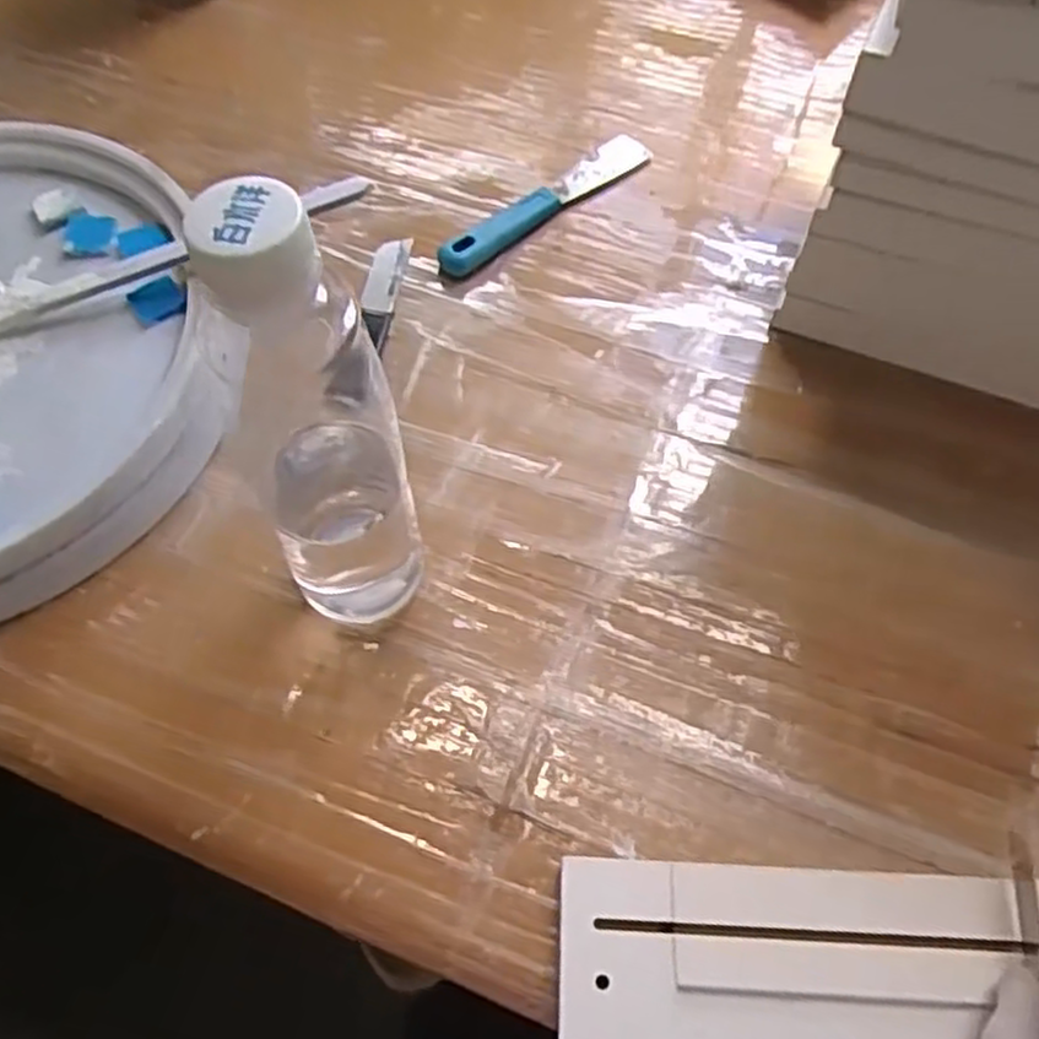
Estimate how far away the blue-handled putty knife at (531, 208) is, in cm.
47.4
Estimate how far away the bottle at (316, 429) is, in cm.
30.1
